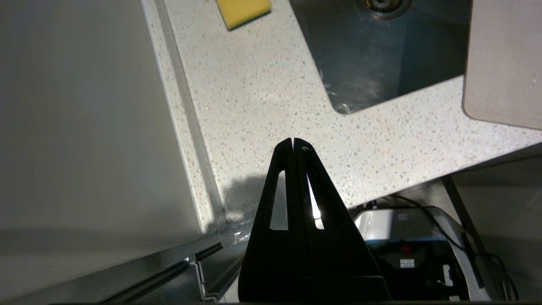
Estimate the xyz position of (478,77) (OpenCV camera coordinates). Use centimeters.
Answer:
(23.4, -9.2, 31.4)

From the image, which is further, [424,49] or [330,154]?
[424,49]

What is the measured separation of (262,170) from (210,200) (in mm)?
69

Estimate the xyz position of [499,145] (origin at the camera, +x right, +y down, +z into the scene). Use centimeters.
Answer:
(24.8, -1.2, 30.2)

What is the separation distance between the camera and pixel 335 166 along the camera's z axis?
1.009 ft

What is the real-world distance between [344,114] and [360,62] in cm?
31.1

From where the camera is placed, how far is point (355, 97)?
1.832 feet

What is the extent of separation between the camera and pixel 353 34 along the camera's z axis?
23.04 inches

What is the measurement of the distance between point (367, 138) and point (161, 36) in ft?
0.848

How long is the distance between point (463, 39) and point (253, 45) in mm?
482

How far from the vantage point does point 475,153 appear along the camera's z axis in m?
0.302

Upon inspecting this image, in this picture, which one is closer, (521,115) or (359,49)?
(521,115)

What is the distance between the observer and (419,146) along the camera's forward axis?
30.7cm

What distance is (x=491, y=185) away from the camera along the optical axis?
842 mm

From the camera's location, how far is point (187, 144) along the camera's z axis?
0.911 feet

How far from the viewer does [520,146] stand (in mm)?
301

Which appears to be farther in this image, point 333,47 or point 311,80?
point 333,47

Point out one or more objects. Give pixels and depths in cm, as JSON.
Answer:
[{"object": "speckled counter", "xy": [262, 97], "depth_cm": 32.8}]
